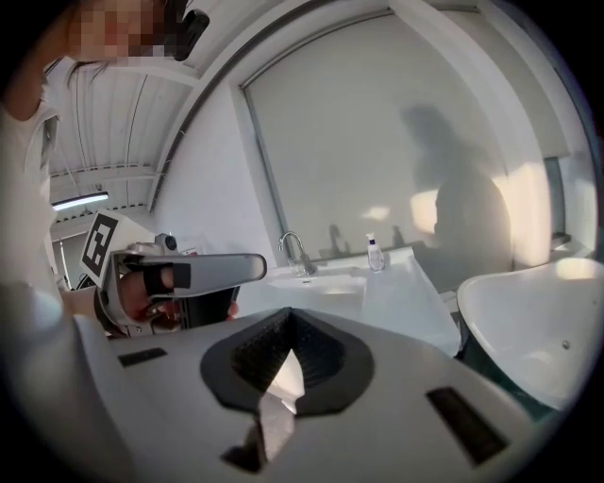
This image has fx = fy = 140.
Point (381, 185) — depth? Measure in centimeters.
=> about 64.4 cm
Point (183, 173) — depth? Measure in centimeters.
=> about 132.7 cm
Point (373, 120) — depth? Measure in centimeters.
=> about 57.4 cm
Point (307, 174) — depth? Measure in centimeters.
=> about 82.2 cm
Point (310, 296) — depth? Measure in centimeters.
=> about 63.0 cm
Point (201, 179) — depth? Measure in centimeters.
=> about 114.0 cm
